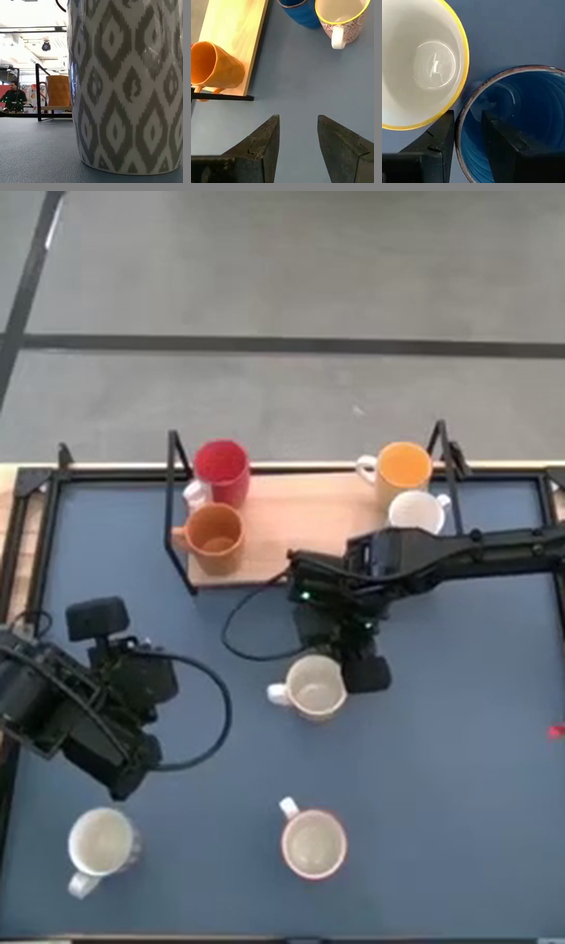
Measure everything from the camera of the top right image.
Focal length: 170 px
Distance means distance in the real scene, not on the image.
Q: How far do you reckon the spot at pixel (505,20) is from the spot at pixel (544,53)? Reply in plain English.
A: I get 0.065 m.
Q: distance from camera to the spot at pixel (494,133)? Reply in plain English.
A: 0.081 m.
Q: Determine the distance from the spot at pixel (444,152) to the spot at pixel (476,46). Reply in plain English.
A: About 0.169 m, straight-line.
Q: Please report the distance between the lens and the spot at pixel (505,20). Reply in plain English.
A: The spot at pixel (505,20) sits about 0.212 m away.
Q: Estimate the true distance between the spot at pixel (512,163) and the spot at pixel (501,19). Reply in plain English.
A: Looks like 0.189 m.
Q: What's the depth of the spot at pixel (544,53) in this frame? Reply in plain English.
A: 0.219 m.
